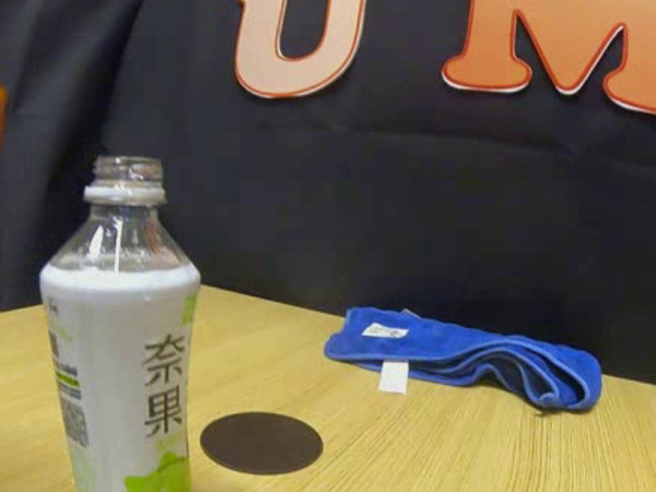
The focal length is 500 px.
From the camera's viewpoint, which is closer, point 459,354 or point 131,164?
point 131,164

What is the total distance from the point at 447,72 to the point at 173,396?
57.7 centimetres

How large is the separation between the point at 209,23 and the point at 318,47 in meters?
0.272

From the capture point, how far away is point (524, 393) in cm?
46.2

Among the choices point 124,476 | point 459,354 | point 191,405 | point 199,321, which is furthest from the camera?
point 199,321

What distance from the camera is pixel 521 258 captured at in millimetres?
567

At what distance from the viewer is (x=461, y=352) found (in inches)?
19.91

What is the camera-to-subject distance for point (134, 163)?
0.155 meters

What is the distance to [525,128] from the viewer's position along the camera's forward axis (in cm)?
54.8

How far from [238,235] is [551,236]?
483 mm

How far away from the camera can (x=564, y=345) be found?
21.48 inches

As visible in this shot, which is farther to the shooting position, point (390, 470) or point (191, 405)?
point (191, 405)

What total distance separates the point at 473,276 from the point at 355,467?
0.365 m

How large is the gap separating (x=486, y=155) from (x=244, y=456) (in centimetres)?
48.1

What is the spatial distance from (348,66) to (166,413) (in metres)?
0.626

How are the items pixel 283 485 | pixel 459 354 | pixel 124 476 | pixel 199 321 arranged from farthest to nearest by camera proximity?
pixel 199 321, pixel 459 354, pixel 283 485, pixel 124 476

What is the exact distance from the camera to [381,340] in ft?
1.885

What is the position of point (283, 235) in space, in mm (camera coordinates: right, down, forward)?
(-69, -20, 746)

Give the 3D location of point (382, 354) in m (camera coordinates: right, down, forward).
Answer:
(0.063, 0.141, 0.540)

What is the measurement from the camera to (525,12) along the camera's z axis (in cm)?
52.6

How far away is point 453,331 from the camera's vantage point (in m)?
0.592

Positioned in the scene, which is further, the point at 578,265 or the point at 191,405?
the point at 578,265

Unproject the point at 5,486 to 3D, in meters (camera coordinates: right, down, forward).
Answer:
(-0.227, 0.169, 0.233)
